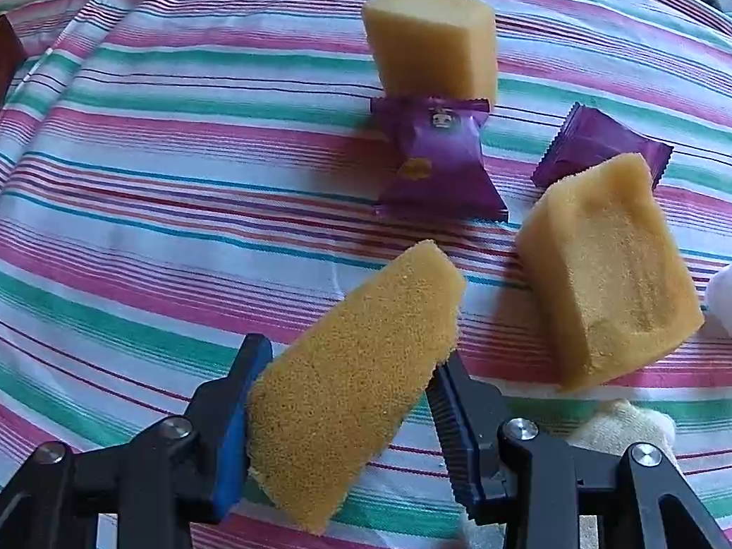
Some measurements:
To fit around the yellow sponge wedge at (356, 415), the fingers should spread 3.1 cm.
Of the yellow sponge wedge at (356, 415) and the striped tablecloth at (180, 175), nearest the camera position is the yellow sponge wedge.
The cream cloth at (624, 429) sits 10.3 cm from the camera.
